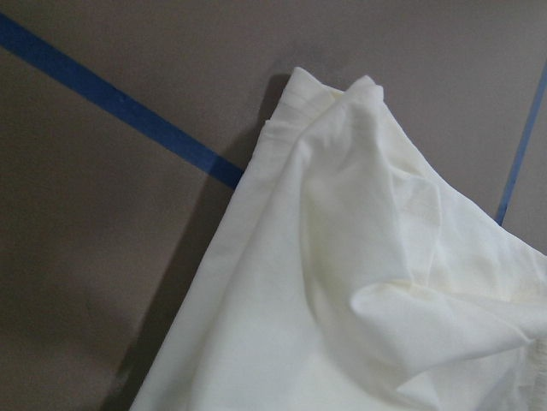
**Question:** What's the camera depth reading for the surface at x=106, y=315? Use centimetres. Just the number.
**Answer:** 15.3

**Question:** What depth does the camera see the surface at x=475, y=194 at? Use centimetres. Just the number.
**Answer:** 26.9

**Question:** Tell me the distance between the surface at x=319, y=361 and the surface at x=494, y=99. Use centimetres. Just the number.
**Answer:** 21.8

